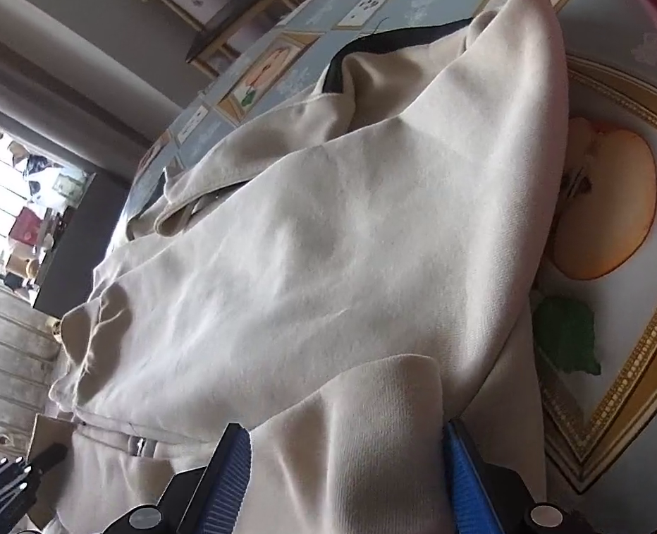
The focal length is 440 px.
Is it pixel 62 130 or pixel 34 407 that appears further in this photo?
pixel 34 407

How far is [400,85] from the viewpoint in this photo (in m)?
0.215

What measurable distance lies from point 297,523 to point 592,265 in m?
0.126

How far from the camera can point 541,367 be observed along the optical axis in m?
0.110

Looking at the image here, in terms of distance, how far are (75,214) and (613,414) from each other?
156.8 cm

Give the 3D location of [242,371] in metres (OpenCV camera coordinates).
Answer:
(-0.035, 0.042, 0.169)

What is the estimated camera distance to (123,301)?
1.088ft

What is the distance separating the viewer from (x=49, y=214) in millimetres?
1299

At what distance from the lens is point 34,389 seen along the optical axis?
74.18 inches

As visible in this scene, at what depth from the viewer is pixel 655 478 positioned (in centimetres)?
7.3

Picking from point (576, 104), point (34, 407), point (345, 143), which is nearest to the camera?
point (576, 104)

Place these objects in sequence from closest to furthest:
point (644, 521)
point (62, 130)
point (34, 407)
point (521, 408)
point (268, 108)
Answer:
1. point (644, 521)
2. point (521, 408)
3. point (268, 108)
4. point (62, 130)
5. point (34, 407)

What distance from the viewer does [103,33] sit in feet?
4.245

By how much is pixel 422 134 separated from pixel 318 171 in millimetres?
54

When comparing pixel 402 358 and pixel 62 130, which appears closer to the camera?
pixel 402 358

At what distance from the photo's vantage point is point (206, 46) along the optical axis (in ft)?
3.774

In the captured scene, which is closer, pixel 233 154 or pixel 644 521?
pixel 644 521

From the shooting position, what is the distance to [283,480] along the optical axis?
135 mm

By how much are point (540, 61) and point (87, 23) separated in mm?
1710

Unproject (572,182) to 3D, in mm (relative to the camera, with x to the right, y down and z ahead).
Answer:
(80, -30, 125)

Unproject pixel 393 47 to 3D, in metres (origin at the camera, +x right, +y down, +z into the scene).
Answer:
(0.034, -0.123, 0.216)

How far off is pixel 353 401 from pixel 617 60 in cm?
16.1

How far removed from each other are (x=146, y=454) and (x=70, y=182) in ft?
4.793
